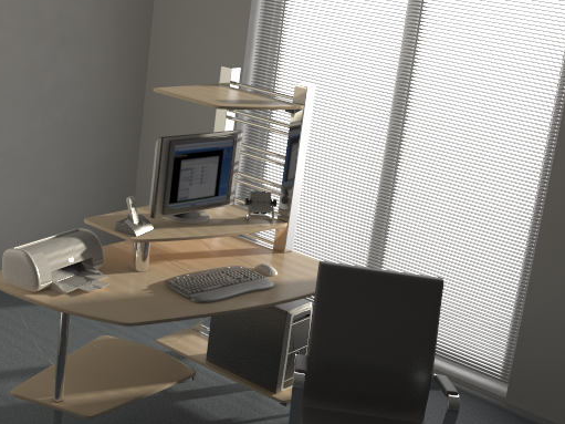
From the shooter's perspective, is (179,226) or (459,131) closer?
(179,226)

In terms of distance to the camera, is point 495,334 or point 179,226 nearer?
point 179,226

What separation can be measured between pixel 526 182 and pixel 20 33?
9.54 ft

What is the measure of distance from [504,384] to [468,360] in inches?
9.0

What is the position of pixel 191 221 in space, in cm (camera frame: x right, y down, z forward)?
(-42, 5, 457)

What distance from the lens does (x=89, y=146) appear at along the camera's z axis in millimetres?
6182

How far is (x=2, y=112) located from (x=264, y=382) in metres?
2.21

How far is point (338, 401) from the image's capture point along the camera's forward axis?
385 centimetres

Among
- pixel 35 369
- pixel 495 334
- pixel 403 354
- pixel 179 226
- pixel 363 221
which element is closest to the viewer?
pixel 403 354

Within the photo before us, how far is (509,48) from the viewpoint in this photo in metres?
5.08

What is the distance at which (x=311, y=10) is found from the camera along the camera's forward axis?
5.78 metres

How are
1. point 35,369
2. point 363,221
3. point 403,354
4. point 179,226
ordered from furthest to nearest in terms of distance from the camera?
point 363,221, point 35,369, point 179,226, point 403,354

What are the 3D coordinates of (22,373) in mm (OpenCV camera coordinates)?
(-1279, 792, 4854)

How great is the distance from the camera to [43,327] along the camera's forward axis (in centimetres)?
540

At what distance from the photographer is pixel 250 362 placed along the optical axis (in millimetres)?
4771

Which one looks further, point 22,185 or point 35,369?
point 22,185

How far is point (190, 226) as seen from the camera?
179 inches

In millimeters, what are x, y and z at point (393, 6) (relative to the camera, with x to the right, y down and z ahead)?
(619, -1152, 5450)

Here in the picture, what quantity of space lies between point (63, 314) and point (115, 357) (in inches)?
25.2

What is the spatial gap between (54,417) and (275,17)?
114 inches

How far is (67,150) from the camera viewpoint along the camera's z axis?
6.05m

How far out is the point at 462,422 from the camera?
4988 millimetres

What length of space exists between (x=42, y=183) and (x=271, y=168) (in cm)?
140
